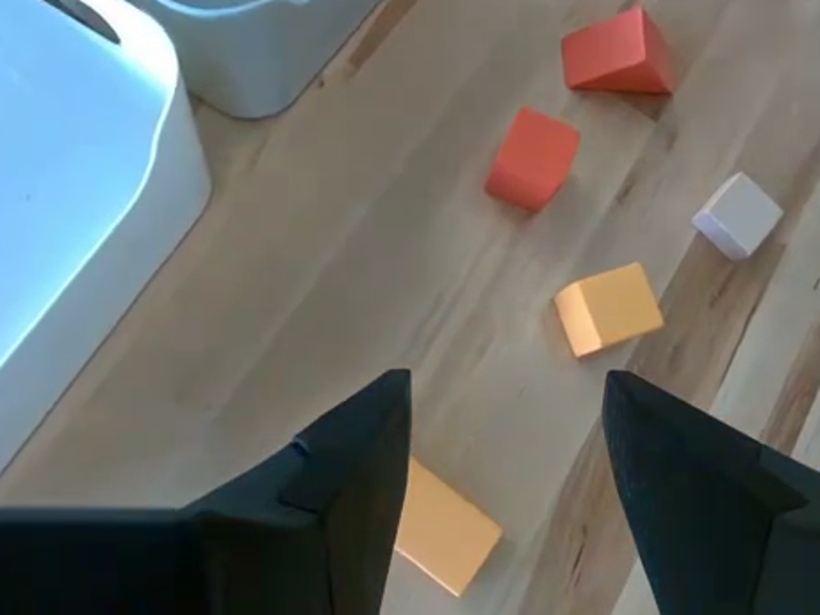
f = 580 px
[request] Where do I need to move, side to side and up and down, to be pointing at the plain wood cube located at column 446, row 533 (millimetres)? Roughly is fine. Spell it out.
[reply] seventeen millimetres to the left, then one hundred four millimetres down
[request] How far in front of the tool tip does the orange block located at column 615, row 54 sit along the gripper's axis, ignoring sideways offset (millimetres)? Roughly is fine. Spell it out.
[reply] two hundred four millimetres
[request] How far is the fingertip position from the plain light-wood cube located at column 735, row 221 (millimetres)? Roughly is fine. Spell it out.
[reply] two hundred ten millimetres
